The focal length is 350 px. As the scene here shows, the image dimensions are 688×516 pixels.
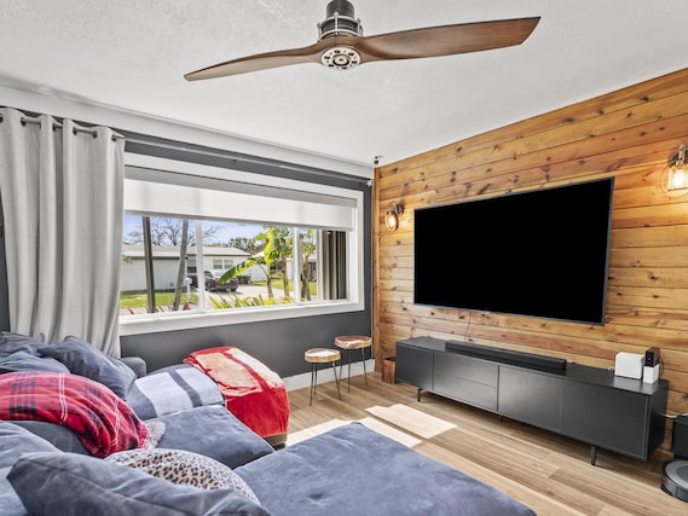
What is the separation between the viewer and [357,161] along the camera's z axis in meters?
3.91

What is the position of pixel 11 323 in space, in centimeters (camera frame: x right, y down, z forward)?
(-217, 43, 234)

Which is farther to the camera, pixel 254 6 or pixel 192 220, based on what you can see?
pixel 192 220

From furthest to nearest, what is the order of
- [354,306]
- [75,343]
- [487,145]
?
[354,306] → [487,145] → [75,343]

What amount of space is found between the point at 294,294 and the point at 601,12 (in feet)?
10.8

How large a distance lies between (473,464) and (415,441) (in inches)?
17.4

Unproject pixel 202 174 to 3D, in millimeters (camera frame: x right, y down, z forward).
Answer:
(-1240, -734, 3086)

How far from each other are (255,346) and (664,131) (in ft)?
11.7

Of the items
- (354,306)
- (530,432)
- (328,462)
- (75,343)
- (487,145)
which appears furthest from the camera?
(354,306)

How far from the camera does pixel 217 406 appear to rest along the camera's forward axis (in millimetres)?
2058

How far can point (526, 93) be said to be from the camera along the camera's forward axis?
7.77 ft

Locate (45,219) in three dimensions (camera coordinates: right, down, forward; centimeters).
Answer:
(-201, -26, 240)

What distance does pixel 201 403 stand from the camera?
2.13 m

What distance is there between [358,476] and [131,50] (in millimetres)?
2369

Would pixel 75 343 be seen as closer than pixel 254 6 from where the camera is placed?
No

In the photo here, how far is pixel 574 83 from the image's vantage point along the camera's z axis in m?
2.23

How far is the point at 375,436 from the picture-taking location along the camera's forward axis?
5.14ft

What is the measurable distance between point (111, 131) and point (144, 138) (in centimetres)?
23

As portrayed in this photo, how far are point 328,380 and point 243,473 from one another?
8.39 feet

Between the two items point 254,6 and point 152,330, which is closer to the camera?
point 254,6

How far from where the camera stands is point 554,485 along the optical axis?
195 centimetres

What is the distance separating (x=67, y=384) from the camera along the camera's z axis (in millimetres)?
1462

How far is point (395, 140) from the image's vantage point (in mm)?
3262
